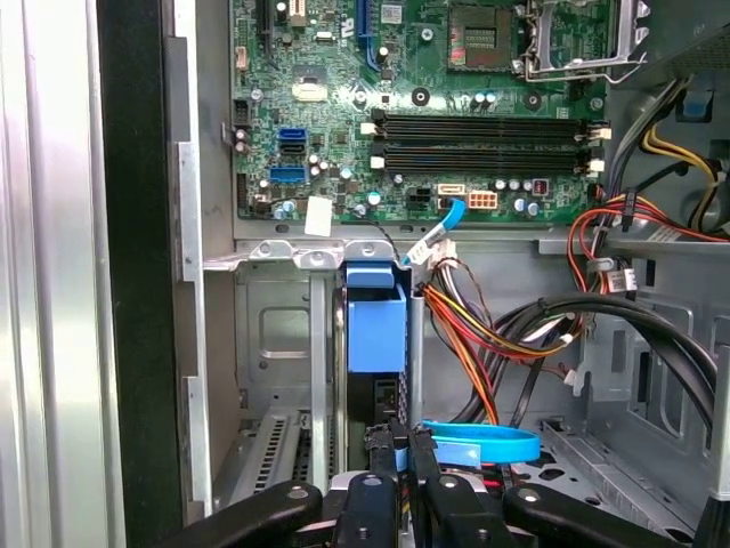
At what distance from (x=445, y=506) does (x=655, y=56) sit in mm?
293

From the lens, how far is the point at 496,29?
11.67 inches

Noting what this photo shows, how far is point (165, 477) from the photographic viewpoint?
0.488 feet

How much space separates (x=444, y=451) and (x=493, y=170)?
0.20 meters

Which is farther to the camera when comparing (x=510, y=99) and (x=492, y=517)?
(x=510, y=99)

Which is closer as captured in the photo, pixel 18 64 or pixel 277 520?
pixel 277 520

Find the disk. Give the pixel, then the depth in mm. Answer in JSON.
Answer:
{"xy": [376, 331], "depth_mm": 166}

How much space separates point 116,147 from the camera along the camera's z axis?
0.14 metres

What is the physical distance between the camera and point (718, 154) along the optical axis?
32.1 cm

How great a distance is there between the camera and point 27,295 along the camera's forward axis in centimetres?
31.1

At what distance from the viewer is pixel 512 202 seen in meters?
0.31

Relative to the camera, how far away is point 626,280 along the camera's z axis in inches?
10.74

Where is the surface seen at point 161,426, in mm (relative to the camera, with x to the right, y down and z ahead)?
(-67, 48, 147)

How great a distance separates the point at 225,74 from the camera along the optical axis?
0.28 metres

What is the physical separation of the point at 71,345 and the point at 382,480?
0.951 ft

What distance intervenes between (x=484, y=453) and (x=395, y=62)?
24.7 cm

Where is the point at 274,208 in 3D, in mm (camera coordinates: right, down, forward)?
(-60, -47, 299)

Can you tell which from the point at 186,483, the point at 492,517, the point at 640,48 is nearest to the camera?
the point at 492,517
